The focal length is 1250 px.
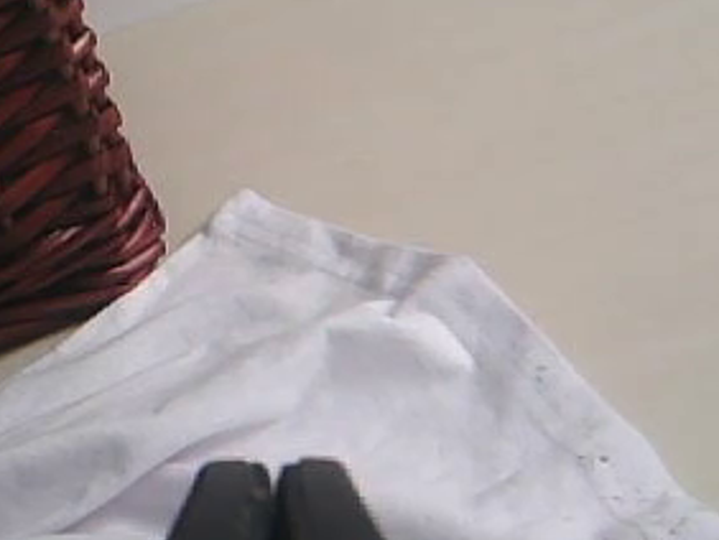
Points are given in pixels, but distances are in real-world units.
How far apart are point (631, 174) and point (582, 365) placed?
9.5 cm

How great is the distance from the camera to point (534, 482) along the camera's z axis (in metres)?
0.34

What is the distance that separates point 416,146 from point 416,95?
0.124 feet

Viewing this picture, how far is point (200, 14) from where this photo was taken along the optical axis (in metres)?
0.64

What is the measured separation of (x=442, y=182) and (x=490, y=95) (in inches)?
2.29

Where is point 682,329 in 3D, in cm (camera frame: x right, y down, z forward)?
(9.2, 1.7, 37.3)

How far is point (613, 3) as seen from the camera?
53.3 centimetres

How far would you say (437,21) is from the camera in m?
0.56

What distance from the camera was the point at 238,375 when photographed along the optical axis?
0.38m

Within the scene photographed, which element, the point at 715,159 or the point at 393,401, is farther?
the point at 715,159

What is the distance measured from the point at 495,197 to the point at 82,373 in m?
0.16

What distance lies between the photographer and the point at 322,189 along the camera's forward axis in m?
0.48

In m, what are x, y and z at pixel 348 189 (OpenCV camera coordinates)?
(-0.004, -0.030, 0.474)

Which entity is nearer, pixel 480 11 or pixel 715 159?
pixel 715 159

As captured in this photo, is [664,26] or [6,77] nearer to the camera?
[6,77]

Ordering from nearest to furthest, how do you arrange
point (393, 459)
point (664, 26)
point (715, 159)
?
point (393, 459)
point (715, 159)
point (664, 26)

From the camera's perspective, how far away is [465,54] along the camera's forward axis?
0.53 m

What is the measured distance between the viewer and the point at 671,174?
43.3 cm

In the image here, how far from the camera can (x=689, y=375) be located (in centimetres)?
35.8

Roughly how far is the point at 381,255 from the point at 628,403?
0.11 metres

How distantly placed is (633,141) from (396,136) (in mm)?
92

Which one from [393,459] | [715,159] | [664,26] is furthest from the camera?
[664,26]

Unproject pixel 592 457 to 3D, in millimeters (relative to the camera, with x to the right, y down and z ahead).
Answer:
(61, 49, 339)
